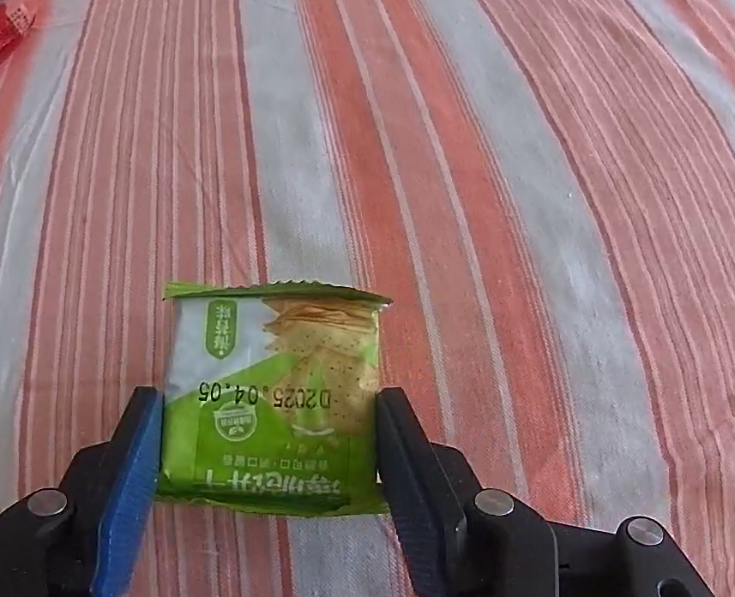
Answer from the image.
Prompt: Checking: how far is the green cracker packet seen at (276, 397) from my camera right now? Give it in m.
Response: 0.106 metres

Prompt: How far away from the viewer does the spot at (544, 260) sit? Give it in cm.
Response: 15.7 centimetres

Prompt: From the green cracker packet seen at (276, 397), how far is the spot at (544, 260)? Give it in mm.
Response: 94 millimetres

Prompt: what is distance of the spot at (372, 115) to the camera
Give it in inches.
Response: 7.1 inches

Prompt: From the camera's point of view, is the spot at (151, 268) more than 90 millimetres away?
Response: yes

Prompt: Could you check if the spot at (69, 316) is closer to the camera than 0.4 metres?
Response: yes

